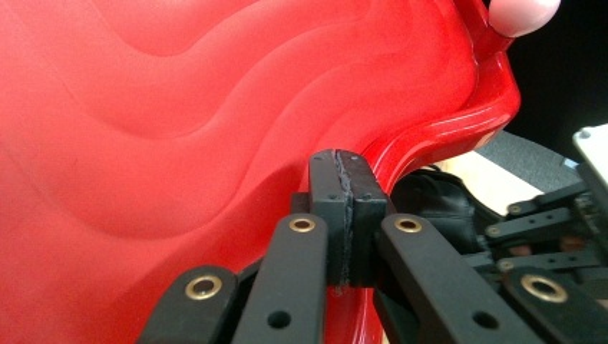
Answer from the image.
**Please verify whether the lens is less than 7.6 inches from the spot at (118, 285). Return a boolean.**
True

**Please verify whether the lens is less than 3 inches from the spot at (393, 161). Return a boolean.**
False

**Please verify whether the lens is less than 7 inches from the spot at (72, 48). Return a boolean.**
True

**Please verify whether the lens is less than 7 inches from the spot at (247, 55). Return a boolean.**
True

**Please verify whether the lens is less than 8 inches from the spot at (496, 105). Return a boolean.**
True

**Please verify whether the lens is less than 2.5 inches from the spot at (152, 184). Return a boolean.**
False

